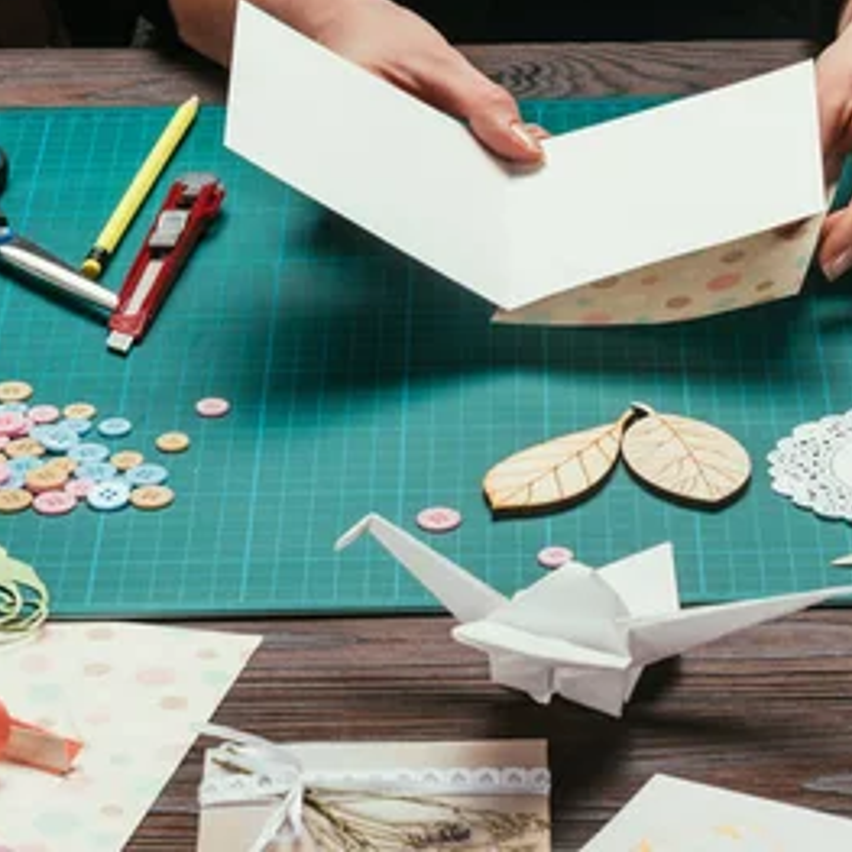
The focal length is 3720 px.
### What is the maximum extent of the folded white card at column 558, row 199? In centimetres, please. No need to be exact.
Approx. 23 centimetres.

